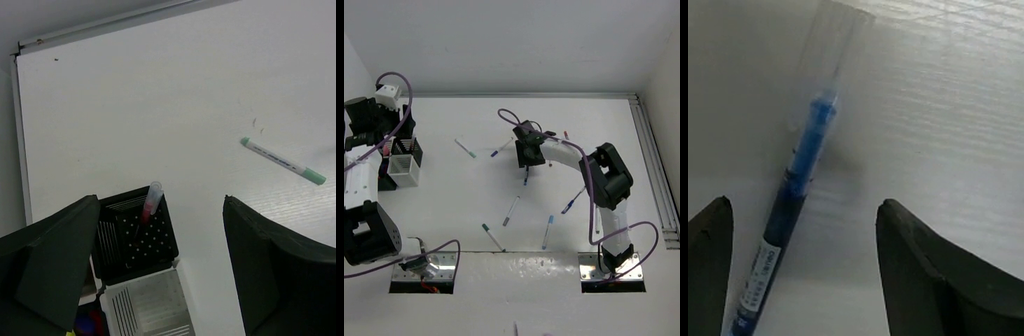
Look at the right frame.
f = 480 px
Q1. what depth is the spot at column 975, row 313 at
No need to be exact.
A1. 64 mm

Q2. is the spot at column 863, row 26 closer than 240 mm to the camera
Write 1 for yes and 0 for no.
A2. 1

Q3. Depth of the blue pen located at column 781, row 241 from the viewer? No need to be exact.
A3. 165 mm

